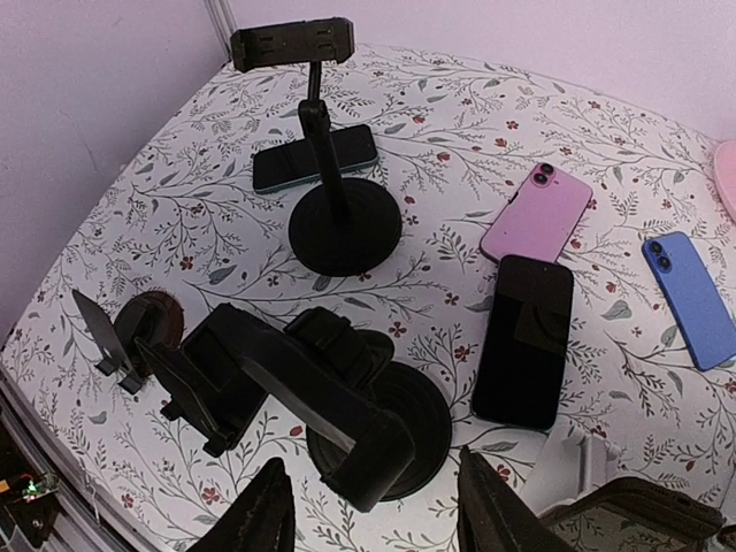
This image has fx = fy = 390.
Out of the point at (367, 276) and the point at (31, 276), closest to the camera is the point at (367, 276).
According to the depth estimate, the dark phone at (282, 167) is 43 cm from the camera.
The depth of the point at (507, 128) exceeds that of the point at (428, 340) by 12 cm.
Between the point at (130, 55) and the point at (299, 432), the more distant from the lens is the point at (130, 55).
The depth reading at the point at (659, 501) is 11 cm.
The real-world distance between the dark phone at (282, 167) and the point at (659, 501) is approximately 45 cm.
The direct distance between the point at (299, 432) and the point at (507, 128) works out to 41 cm.
